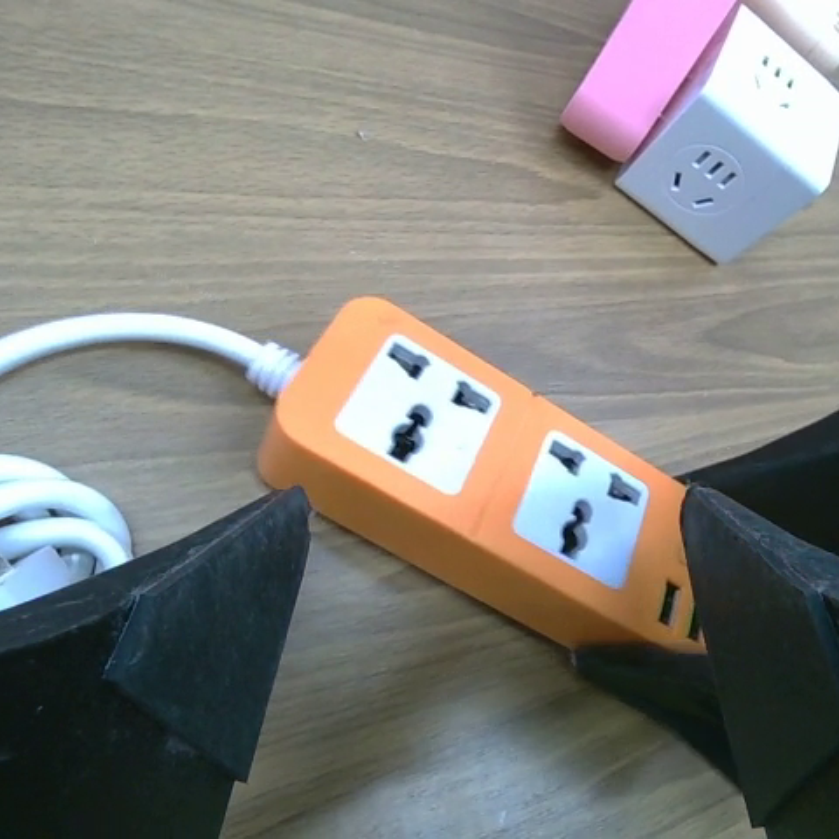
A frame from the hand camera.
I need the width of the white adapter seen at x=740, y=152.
6.3cm
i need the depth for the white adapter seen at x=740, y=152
24.4cm
